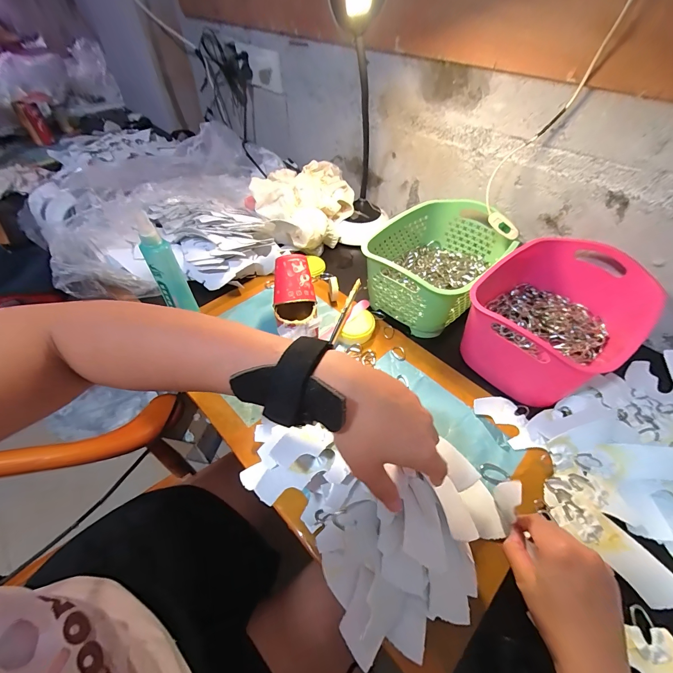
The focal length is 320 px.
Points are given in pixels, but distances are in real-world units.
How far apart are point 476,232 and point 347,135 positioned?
40.0cm

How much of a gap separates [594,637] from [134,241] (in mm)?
807

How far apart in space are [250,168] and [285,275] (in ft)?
1.73

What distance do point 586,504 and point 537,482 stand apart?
49 mm

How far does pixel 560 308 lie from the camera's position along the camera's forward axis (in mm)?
548

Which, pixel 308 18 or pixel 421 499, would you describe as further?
pixel 308 18

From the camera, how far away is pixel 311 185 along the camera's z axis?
68.4 centimetres

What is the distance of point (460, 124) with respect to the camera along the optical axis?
563 millimetres

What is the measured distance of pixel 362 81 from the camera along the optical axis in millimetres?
476

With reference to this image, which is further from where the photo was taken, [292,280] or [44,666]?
[292,280]

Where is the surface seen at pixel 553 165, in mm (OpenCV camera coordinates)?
(338, -266, 504)

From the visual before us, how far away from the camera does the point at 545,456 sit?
0.41m

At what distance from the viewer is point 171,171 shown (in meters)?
0.73

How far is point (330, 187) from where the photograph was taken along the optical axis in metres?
0.71

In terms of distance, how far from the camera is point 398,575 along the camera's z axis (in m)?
0.30

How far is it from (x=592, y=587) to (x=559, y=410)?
9.68 inches

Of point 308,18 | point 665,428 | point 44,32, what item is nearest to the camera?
point 665,428

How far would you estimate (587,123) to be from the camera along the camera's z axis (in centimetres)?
44.6

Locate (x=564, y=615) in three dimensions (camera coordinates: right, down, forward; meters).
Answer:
(0.179, 0.219, 0.255)

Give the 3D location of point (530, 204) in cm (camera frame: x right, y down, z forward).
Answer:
(33.4, -22.8, 55.8)

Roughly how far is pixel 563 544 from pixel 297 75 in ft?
3.12

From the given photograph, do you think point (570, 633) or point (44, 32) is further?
point (44, 32)

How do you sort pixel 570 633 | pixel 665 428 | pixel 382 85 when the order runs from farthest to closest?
1. pixel 382 85
2. pixel 665 428
3. pixel 570 633
